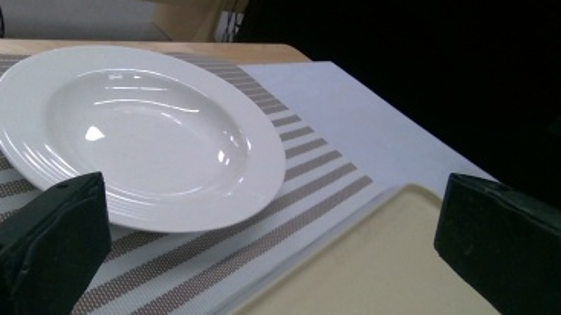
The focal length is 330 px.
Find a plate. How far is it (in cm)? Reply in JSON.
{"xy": [133, 133], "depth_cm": 27.6}
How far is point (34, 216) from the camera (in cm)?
6.5
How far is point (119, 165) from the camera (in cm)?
24.6
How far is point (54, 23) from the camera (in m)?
1.821
